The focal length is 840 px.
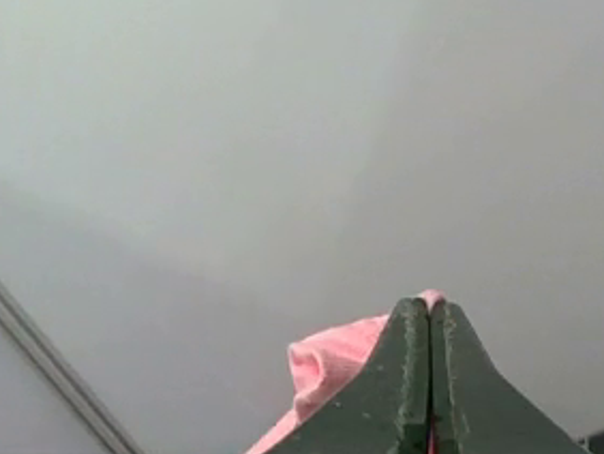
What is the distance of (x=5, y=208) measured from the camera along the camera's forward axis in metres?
1.192

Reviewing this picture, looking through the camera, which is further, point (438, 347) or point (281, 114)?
point (281, 114)

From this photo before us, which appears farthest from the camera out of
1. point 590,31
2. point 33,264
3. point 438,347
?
point 33,264

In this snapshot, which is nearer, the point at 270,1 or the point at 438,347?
the point at 438,347

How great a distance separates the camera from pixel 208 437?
128.0cm

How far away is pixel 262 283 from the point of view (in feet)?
3.682

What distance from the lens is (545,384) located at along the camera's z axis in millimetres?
1033

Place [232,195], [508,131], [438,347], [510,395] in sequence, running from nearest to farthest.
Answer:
1. [510,395]
2. [438,347]
3. [508,131]
4. [232,195]

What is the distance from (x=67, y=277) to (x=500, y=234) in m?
0.601

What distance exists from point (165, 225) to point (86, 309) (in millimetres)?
199

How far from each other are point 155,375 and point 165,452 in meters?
0.145

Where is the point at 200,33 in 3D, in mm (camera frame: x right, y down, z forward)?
(-114, -223, 991)

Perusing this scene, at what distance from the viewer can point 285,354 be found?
1.164 m

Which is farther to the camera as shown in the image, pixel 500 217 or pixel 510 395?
pixel 500 217

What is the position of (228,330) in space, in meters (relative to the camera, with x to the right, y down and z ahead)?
(-0.096, 0.141, 1.176)

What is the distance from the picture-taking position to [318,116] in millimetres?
990

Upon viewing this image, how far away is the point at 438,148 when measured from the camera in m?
0.961

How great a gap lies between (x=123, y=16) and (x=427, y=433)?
0.984 metres

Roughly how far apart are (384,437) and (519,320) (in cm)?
98.3

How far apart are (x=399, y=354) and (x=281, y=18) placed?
87.5 cm

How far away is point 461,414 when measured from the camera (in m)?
0.092

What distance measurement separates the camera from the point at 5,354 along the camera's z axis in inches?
49.30

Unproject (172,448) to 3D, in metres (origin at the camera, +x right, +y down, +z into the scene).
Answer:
(-0.189, 0.333, 1.311)
